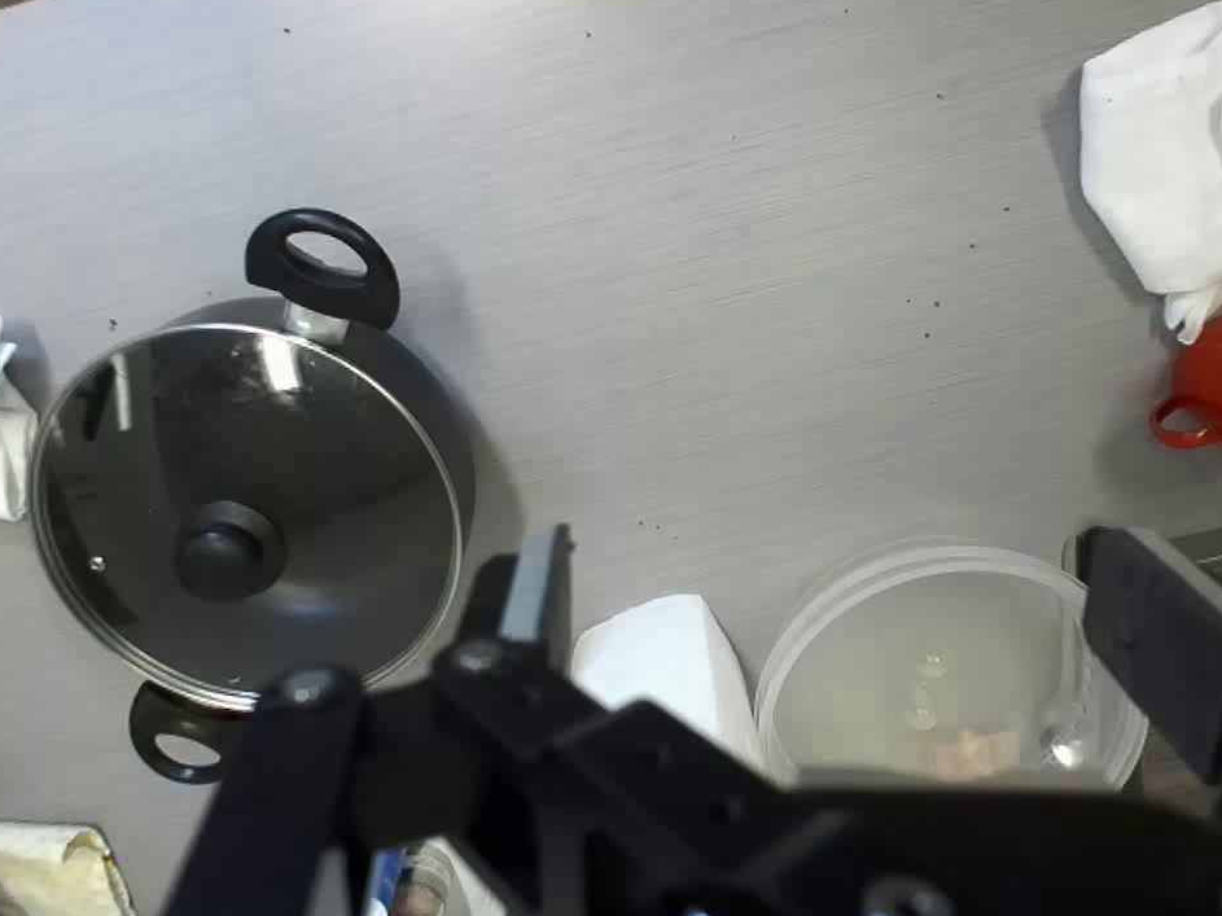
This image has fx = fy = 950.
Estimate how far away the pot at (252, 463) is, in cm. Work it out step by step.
Actual size ≈ 25.2 cm
Edges: (67, 604), (437, 381)
Size in the image = √((437 - 67)² + (604 - 381)²) = 432 px
Distance = focal length × actual size / size in the image = 950 × 25.2 / 432 = 55.4 cm
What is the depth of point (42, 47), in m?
0.546
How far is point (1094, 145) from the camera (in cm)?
54.8
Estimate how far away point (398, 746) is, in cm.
10.8
